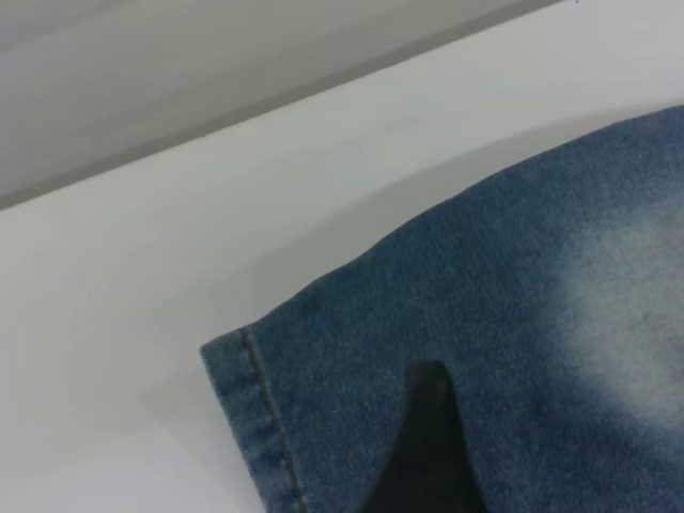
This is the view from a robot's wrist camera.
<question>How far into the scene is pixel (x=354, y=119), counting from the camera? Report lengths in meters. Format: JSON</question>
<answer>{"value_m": 0.311}</answer>
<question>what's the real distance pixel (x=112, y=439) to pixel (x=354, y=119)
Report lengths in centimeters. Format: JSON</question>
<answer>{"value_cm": 17.5}</answer>
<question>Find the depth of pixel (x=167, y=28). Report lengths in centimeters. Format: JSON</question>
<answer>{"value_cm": 31.1}</answer>
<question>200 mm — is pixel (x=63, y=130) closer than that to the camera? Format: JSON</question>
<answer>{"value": false}</answer>
